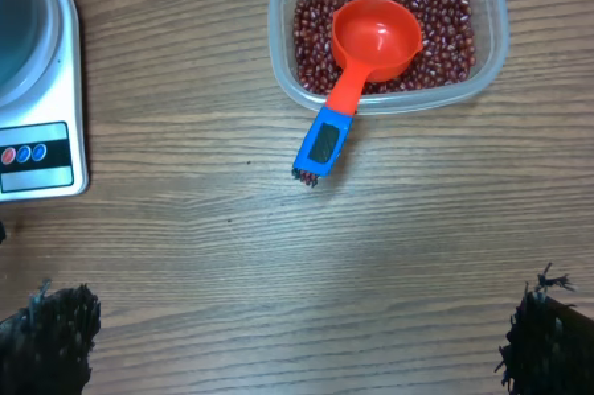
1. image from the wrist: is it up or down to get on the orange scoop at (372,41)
In the gripper's camera frame, the direction toward the orange scoop at (372,41) is up.
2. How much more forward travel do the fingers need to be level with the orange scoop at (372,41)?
The forward distance from the fingertips along the gripper's axis to the orange scoop at (372,41) is 268 mm.
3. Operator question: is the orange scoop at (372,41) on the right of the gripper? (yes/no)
yes
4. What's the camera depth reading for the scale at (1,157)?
From the viewpoint of this photo, the scale at (1,157) is 367 mm away.
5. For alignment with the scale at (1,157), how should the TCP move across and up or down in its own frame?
The sideways and vertical offset from the gripper's axis to the scale at (1,157) is 266 mm to the left and 83 mm down.
